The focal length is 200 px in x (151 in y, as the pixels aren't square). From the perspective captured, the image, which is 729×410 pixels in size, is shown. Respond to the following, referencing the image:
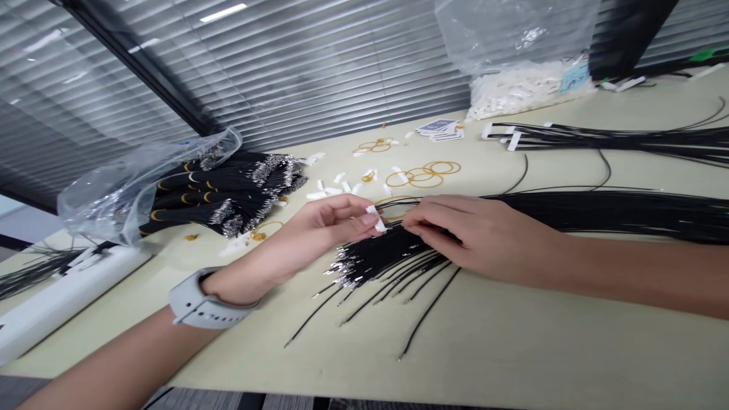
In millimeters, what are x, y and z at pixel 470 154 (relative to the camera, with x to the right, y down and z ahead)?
(168, -107, 306)

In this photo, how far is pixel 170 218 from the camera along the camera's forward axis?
0.976 ft

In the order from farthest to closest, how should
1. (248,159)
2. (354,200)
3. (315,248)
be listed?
(248,159), (354,200), (315,248)

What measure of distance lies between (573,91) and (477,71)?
0.566ft

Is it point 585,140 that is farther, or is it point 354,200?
point 585,140

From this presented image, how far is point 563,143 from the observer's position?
0.266 meters

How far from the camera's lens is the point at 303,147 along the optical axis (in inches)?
20.02

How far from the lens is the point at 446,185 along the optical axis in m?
0.257

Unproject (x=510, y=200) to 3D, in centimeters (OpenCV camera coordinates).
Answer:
(15.1, -0.6, 20.5)

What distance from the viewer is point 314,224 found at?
0.541 feet

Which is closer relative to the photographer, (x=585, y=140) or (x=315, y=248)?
(x=315, y=248)

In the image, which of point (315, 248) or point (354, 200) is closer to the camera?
point (315, 248)

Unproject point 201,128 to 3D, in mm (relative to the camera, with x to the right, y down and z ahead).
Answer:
(-472, -294, 540)

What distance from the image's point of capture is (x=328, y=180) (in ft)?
1.113

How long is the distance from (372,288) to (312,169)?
0.323 meters

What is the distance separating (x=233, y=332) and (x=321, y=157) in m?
0.393

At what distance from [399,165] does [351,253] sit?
204mm

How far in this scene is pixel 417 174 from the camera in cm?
29.0

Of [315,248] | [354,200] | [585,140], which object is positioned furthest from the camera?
[585,140]

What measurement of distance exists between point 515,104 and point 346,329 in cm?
52.1

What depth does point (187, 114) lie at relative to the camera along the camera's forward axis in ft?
1.654

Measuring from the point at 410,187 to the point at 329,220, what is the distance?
13.4 cm

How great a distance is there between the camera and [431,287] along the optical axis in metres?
0.161
